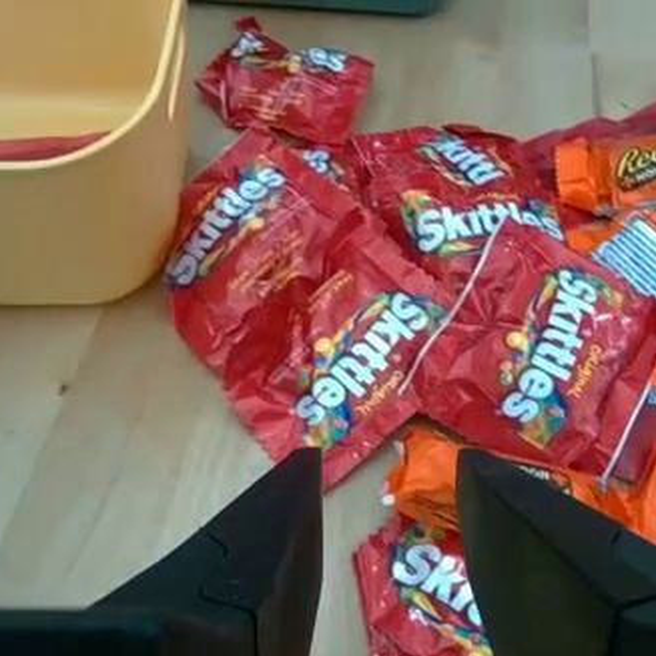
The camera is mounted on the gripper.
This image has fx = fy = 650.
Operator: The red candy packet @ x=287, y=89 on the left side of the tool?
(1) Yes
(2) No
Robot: 1
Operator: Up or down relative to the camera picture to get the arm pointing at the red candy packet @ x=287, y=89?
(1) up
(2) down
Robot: 1
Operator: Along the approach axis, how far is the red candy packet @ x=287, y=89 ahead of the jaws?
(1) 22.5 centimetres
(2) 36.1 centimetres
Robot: 1
